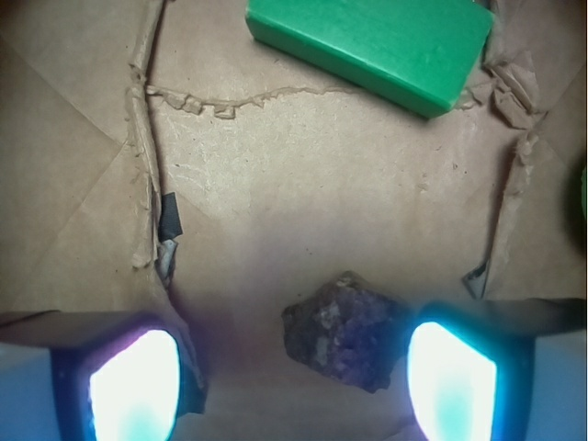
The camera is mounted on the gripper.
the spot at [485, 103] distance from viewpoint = 8.7 centimetres
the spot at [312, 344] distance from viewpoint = 7.9 centimetres
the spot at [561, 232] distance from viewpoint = 8.7 centimetres
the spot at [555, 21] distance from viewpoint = 8.0 centimetres
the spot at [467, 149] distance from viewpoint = 8.8 centimetres
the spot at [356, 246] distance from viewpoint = 9.4 centimetres
